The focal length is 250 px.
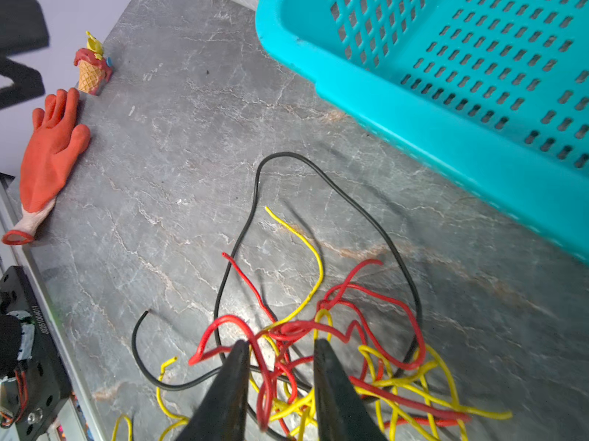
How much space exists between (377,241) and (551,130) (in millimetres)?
123

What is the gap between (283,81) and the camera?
0.241 meters

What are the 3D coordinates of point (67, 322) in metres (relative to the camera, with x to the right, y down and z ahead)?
(-0.258, 0.109, 0.271)

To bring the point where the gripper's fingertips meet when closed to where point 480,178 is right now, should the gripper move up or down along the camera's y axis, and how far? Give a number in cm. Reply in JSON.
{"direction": "up", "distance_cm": 5.9}

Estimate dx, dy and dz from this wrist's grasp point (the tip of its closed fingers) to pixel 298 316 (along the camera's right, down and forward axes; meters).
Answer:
(0.009, 0.021, 0.096)

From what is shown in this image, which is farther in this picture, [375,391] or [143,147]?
[143,147]

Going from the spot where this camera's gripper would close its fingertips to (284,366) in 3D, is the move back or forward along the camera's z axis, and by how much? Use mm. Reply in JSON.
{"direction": "forward", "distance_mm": 68}

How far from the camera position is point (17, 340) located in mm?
256

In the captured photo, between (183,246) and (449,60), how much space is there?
0.269 m

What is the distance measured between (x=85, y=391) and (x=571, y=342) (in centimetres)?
38.5

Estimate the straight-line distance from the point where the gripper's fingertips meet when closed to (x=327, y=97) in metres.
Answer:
0.098

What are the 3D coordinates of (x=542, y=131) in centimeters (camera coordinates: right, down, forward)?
(15.6, -5.3, 16.3)

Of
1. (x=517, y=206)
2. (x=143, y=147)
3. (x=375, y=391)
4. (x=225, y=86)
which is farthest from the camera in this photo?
(x=143, y=147)

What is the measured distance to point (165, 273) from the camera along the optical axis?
9.45 inches

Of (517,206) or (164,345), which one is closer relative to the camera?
(517,206)

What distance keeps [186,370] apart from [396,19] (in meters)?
0.309

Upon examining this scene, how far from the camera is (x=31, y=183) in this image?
322 millimetres

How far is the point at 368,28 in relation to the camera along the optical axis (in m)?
0.180

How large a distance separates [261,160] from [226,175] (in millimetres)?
38

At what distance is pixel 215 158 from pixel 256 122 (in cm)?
5.4

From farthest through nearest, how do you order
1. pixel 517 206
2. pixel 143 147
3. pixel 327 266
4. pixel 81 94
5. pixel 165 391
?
1. pixel 81 94
2. pixel 143 147
3. pixel 165 391
4. pixel 327 266
5. pixel 517 206

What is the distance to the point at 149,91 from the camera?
1.010 feet

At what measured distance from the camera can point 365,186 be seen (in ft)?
0.639

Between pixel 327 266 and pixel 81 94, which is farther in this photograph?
pixel 81 94

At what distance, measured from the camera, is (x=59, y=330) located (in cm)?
27.1

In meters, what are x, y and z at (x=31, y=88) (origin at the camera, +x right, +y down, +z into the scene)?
(-0.182, -0.086, 0.158)

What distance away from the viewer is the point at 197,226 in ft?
0.782
